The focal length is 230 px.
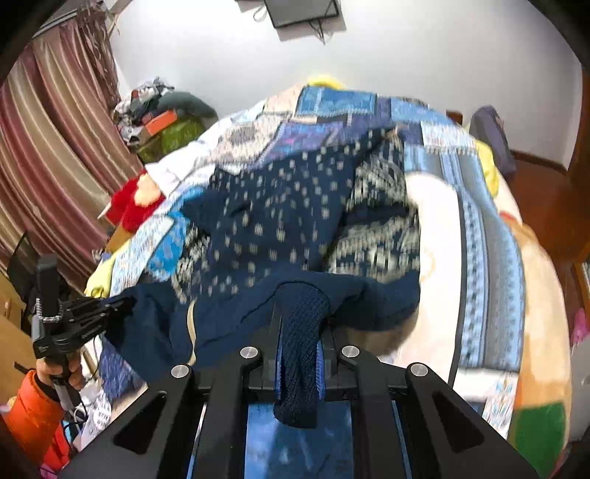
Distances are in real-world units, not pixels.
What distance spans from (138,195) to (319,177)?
0.61 m

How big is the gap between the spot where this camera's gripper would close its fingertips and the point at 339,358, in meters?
0.06

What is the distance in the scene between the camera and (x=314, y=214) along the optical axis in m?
0.30

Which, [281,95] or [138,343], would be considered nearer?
[138,343]

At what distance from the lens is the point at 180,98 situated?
4.020ft

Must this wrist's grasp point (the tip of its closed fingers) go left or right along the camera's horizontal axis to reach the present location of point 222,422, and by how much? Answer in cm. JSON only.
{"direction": "left", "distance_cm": 2.1}

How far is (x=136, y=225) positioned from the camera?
578 mm

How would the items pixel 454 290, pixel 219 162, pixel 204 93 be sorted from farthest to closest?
pixel 204 93 → pixel 219 162 → pixel 454 290

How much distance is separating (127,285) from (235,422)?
0.47 metres

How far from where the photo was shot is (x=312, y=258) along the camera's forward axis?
259 millimetres

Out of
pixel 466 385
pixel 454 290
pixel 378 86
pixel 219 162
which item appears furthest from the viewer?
pixel 378 86

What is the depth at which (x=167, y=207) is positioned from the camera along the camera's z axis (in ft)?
1.64

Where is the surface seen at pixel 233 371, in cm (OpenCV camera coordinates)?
(-2.1, 4.1, 6.6)

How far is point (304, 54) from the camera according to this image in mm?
1036

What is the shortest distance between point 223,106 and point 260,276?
5.625ft

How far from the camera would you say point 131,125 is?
4.384 ft

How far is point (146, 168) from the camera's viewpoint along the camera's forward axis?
0.63 meters

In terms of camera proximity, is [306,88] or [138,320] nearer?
[138,320]

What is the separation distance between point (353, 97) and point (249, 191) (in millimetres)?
513

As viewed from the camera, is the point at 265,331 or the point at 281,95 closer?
the point at 265,331

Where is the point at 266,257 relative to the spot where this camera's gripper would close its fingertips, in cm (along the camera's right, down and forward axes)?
(-4.0, -2.6, 15.5)

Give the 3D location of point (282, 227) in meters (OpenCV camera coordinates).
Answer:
(-0.019, -0.027, 0.285)

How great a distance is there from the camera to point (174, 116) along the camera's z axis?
1.28 m

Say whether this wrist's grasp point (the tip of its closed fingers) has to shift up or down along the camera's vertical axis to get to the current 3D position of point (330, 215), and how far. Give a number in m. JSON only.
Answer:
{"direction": "up", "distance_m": 0.079}

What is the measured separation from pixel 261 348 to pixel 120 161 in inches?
80.08

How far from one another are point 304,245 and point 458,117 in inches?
34.33

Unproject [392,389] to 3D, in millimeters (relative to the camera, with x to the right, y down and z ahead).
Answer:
(32, 48, 61)
